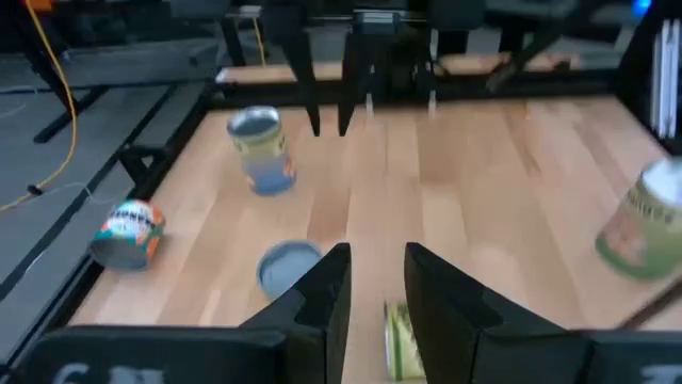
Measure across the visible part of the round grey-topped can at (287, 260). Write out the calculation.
Physical span ≈ 6.1 cm
Endpoints: (260, 285), (308, 242)
Apparent span = √((308 − 260)² + (285 − 242)²) = 64 px
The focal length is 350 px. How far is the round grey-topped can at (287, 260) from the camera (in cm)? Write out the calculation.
Distance from the camera = focal length × physical span / apparent span = 350 × 6.1 / 64 = 33.4 cm
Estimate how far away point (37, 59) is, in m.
2.11
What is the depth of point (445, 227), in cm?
40.8
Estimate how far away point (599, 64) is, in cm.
60.2
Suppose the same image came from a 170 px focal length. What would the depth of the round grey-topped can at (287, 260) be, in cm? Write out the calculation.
Distance from the camera = focal length × physical span / apparent span = 170 × 6.1 / 64 = 16.2 cm
